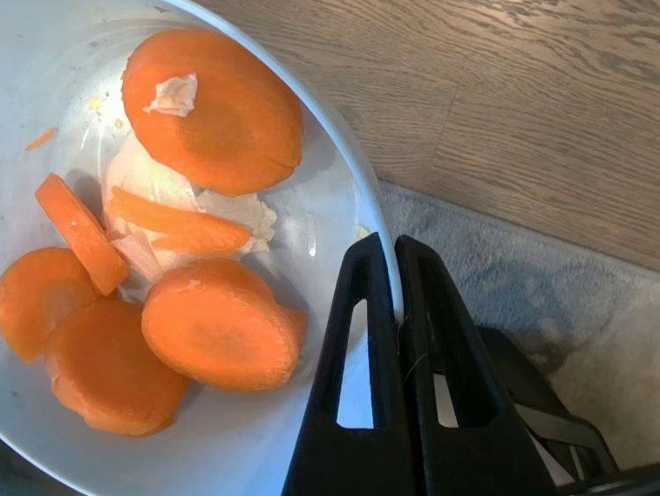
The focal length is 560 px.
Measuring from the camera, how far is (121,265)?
151 millimetres

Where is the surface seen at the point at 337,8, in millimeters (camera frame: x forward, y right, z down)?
(663, 11, -278)

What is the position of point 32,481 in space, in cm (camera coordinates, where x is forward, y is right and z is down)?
(105.9, -56.3, 44.3)

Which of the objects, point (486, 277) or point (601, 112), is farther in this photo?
point (486, 277)

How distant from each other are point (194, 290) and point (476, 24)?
606mm

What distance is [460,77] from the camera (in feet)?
2.182

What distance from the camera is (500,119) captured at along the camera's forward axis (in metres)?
0.674

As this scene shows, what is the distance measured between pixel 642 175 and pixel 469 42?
10.42 inches

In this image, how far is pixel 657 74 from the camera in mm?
627

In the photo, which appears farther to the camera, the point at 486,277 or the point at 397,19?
the point at 486,277

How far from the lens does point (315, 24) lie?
675mm

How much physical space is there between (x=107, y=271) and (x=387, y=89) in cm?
58.5

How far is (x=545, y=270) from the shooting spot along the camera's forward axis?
28.88 inches

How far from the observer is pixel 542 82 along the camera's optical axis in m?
0.651

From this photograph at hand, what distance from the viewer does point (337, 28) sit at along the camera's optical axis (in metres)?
0.671

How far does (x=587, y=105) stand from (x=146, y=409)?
652mm

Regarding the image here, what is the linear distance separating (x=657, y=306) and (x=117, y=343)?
29.88 inches

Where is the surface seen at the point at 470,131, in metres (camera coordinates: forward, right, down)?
(0.685, 0.173, -0.142)

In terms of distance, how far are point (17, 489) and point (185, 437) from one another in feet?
3.820

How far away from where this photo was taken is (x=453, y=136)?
0.691 metres

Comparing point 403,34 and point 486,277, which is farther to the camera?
point 486,277
